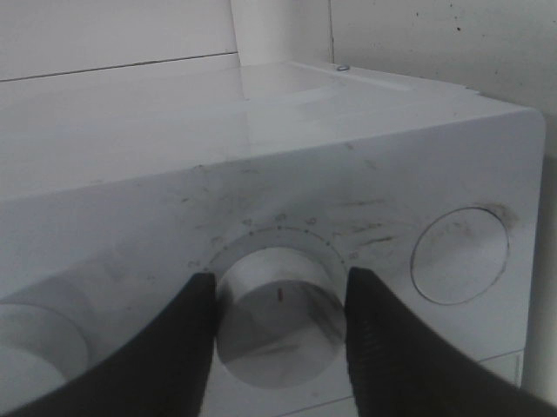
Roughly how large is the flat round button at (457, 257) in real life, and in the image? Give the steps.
Actual span ≈ 3.5 cm
Edges: (412, 280), (507, 233)
Apparent span = √((507 − 412)² + (280 − 233)²) = 106 px
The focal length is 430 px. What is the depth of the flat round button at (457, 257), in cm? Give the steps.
Depth = focal length × actual span ÷ apparent span = 430 × 3.5 ÷ 106 = 14.2 cm
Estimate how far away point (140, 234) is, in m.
0.119
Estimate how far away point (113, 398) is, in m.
0.063
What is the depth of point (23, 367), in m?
0.106
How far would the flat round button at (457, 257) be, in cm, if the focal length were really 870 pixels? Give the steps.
Depth = focal length × actual span ÷ apparent span = 870 × 3.5 ÷ 106 = 28.7 cm
